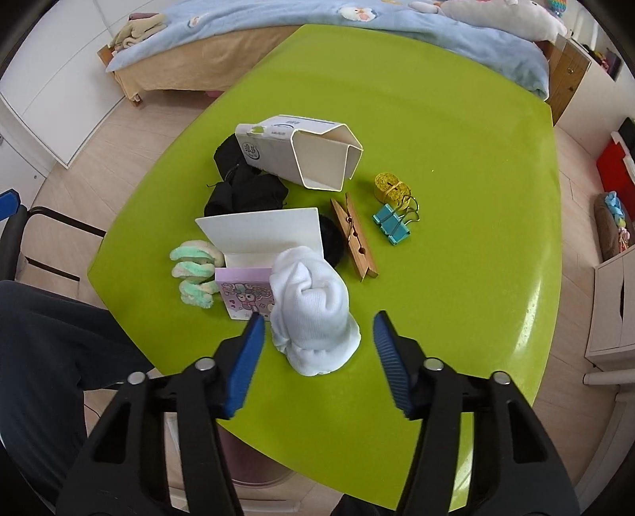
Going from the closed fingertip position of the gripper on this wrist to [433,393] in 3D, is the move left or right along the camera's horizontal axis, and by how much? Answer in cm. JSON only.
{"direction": "right", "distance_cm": 3.6}

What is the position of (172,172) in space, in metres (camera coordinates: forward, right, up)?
(0.206, -0.148, 0.087)

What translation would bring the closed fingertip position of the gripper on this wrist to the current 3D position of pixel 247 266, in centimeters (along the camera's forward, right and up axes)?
(0.5, -4.1, 3.2)

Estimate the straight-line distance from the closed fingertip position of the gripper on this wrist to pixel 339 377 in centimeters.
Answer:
3.9

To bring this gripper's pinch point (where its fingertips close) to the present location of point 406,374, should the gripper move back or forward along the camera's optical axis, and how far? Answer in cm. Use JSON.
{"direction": "back", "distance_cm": 5.7}

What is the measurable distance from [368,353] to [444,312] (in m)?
0.06

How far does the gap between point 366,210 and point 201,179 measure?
0.482 feet

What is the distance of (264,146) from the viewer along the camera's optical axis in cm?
13.0

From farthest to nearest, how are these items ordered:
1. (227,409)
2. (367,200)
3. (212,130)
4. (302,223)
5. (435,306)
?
(212,130)
(367,200)
(435,306)
(302,223)
(227,409)

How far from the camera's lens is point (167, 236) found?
0.18 m

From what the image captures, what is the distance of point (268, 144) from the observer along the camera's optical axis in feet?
0.41

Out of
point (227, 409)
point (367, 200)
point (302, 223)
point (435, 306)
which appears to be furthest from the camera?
point (367, 200)

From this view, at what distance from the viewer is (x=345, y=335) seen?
11.1 cm

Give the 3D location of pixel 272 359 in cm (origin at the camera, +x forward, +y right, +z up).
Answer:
(14.2, -2.8, -6.4)

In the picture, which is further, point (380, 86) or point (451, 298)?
point (380, 86)

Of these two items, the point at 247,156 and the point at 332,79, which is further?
the point at 332,79

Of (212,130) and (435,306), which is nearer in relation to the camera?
(435,306)

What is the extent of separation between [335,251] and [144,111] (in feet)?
5.07

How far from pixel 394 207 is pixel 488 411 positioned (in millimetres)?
138

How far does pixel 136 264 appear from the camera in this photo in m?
0.17

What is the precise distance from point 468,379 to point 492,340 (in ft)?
0.30

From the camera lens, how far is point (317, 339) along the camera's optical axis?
4.09 inches

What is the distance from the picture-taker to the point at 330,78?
23.5cm

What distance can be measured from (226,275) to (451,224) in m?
0.16

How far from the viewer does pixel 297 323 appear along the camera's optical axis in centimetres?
9.7

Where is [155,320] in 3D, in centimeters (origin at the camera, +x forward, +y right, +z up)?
(15.7, -12.7, -4.9)

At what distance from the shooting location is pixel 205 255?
0.460 feet
